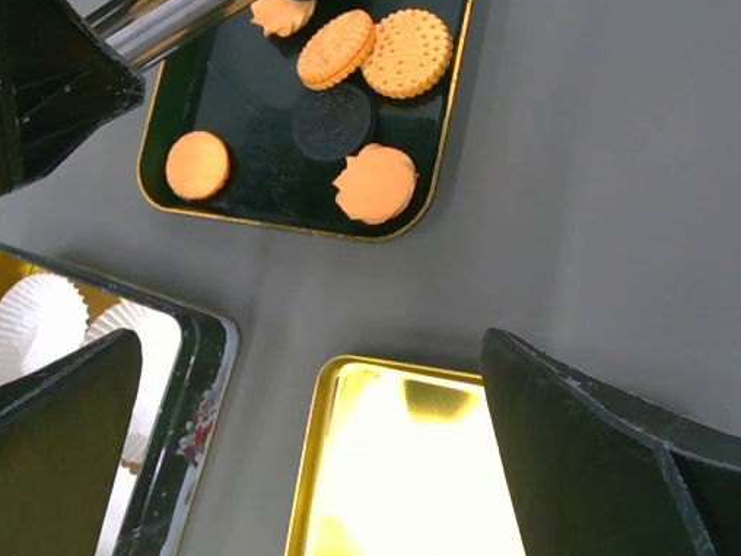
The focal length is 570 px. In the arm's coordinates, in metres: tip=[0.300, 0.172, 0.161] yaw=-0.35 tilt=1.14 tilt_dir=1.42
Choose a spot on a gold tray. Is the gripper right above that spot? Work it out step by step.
Gold tray: pixel (403, 515)
Going straight down, the gripper lands at: (422, 367)
Gap right in the picture ≈ -0.015 m
Gap up in the picture ≈ -0.070 m
Picture right, in the arm's axes = (cos(yaw), sin(yaw)) = (cos(-0.35), sin(-0.35)) = (0.939, -0.343)
Picture up, in the arm's axes = (-sin(yaw), cos(yaw)) = (0.343, 0.939)
Move = gap right × picture right + gap up × picture up = -0.015 × (0.939, -0.343) + (-0.070) × (0.343, 0.939) = (-0.038, -0.061) m
Target = tip + move = (0.300, 0.172) + (-0.038, -0.061) = (0.262, 0.111) m
Distance to move = √((-0.038)² + (-0.061)²) = 0.072 m
Lined up (within 0.02 m)? 0.072 ≥ 0.02, so no
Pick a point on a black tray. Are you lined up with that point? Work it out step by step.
Black tray: pixel (231, 85)
Going straight down, the gripper lands at: (422, 367)
Gap right in the picture ≈ -0.113 m
Gap up in the picture ≈ 0.172 m
Picture right, in the arm's axes = (cos(yaw), sin(yaw)) = (cos(-0.35), sin(-0.35)) = (0.939, -0.343)
Picture up, in the arm's axes = (-sin(yaw), cos(yaw)) = (0.343, 0.939)
Move = gap right × picture right + gap up × picture up = -0.113 × (0.939, -0.343) + 0.172 × (0.343, 0.939) = (-0.047, 0.200) m
Target = tip + move = (0.300, 0.172) + (-0.047, 0.200) = (0.253, 0.372) m
Distance to move = √((-0.047)² + 0.200²) = 0.205 m
Lined up (within 0.02 m)? 0.205 ≥ 0.02, so no
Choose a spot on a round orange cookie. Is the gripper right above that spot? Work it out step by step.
Round orange cookie: pixel (199, 158)
Going straight down, the gripper lands at: (422, 367)
Gap right in the picture ≈ -0.129 m
Gap up in the picture ≈ 0.123 m
Picture right, in the arm's axes = (cos(yaw), sin(yaw)) = (cos(-0.35), sin(-0.35)) = (0.939, -0.343)
Picture up, in the arm's axes = (-sin(yaw), cos(yaw)) = (0.343, 0.939)
Move = gap right × picture right + gap up × picture up = -0.129 × (0.939, -0.343) + 0.123 × (0.343, 0.939) = (-0.079, 0.160) m
Target = tip + move = (0.300, 0.172) + (-0.079, 0.160) = (0.221, 0.332) m
Distance to move = √((-0.079)² + 0.160²) = 0.178 m
Lined up (within 0.02 m)? 0.178 ≥ 0.02, so no
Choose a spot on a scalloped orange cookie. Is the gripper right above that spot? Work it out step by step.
Scalloped orange cookie: pixel (413, 51)
Going straight down, the gripper lands at: (422, 367)
Gap right in the picture ≈ 0.003 m
Gap up in the picture ≈ 0.160 m
Picture right, in the arm's axes = (cos(yaw), sin(yaw)) = (cos(-0.35), sin(-0.35)) = (0.939, -0.343)
Picture up, in the arm's axes = (-sin(yaw), cos(yaw)) = (0.343, 0.939)
Move = gap right × picture right + gap up × picture up = 0.003 × (0.939, -0.343) + 0.160 × (0.343, 0.939) = (0.058, 0.149) m
Target = tip + move = (0.300, 0.172) + (0.058, 0.149) = (0.358, 0.321) m
Distance to move = √(0.058² + 0.149²) = 0.160 m
Lined up (within 0.02 m)? 0.160 ≥ 0.02, so no
